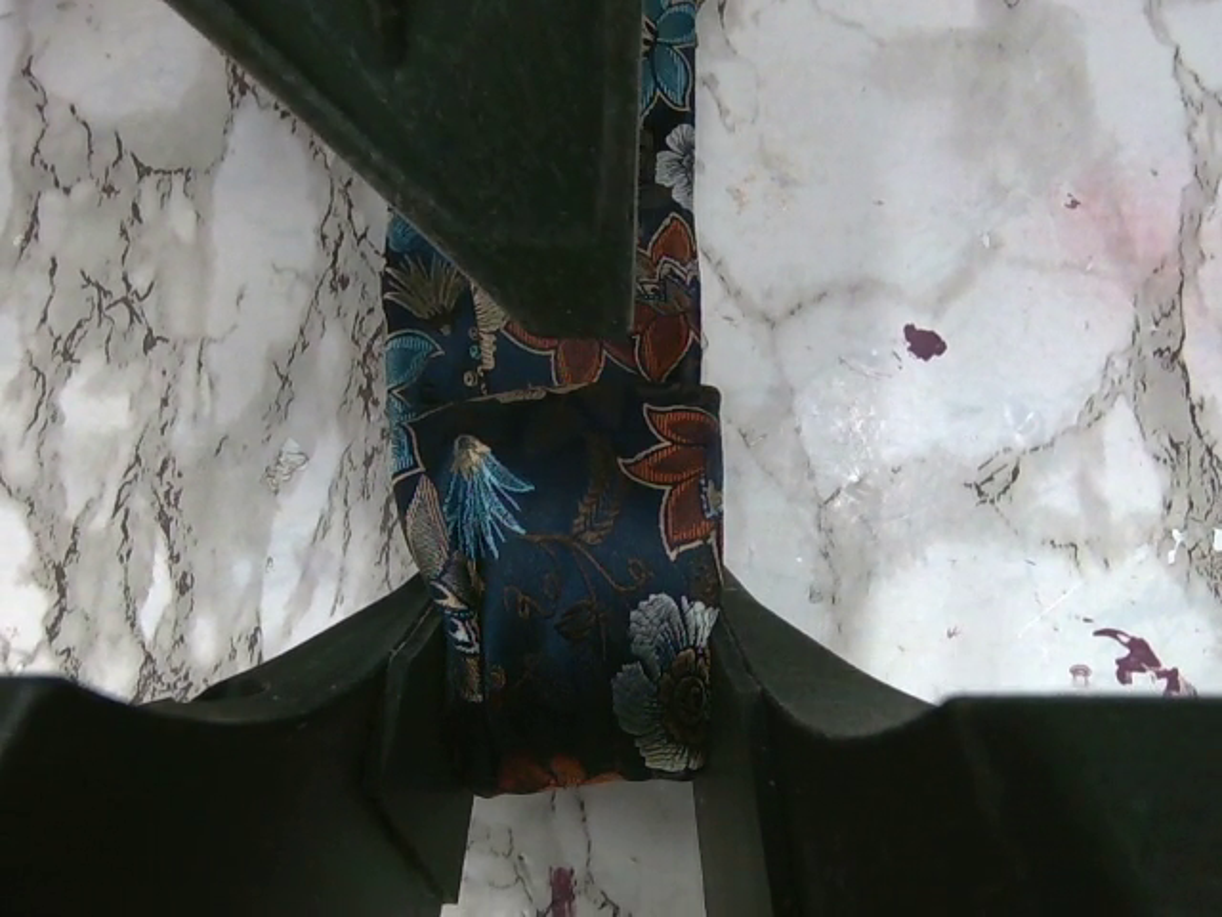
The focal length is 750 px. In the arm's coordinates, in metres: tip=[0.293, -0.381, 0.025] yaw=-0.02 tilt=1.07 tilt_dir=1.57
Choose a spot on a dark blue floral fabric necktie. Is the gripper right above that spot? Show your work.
Dark blue floral fabric necktie: pixel (558, 463)
Where the gripper would land: (584, 561)
Error right in the image ≈ 0.000 m
Error up in the image ≈ 0.011 m
Image right, in the arm's axes = (cos(yaw), sin(yaw)) = (cos(-0.02), sin(-0.02)) = (1.000, -0.020)
Image up, in the arm's axes = (-sin(yaw), cos(yaw)) = (0.020, 1.000)
Move = error right · image right + error up · image up = 0.000 · (1.000, -0.020) + 0.011 · (0.020, 1.000) = (0.000, 0.011) m
New position = tip + move = (0.293, -0.381) + (0.000, 0.011) = (0.293, -0.370) m
Length of the move = √(0.000² + 0.011²) = 0.011 m
Lined up (within 0.02 m)? 0.011 < 0.02, so yes
